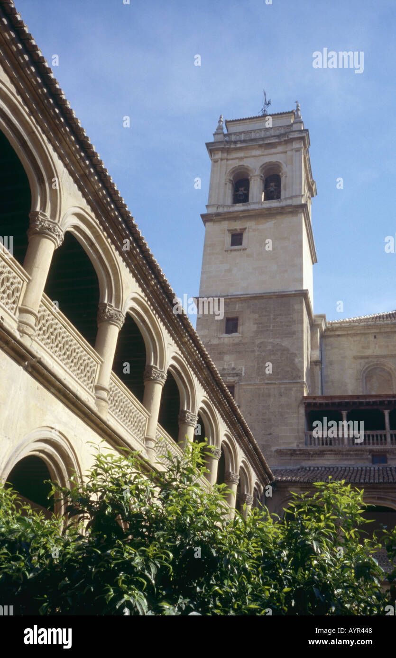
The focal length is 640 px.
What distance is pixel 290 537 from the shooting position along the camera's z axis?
6.71m

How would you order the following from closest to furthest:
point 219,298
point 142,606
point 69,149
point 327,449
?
1. point 142,606
2. point 69,149
3. point 327,449
4. point 219,298

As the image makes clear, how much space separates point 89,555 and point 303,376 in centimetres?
2112

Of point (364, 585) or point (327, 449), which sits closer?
point (364, 585)

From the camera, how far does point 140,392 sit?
15.9m

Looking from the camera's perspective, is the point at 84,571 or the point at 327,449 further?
the point at 327,449

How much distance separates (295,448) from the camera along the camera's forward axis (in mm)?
24625

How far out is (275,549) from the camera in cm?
666

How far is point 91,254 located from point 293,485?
46.8 feet

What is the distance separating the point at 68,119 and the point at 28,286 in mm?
2757

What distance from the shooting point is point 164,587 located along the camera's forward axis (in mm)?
6062

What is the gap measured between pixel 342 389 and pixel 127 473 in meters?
24.2

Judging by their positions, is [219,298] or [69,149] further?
[219,298]

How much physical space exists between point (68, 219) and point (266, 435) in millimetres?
17266

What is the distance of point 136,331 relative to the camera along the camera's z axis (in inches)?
537

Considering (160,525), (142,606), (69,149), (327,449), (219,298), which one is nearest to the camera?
(142,606)

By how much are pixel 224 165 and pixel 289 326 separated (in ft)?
35.6

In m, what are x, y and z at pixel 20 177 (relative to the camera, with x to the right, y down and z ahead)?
(-2.73, -2.33, 9.80)

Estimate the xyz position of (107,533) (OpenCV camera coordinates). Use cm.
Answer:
(-88, 200, 623)

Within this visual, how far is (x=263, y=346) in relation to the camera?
27.6 m

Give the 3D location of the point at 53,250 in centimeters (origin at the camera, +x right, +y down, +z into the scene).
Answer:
(-210, -115, 927)

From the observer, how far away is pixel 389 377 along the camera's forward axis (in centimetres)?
2961

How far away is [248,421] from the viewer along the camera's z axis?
84.7 feet
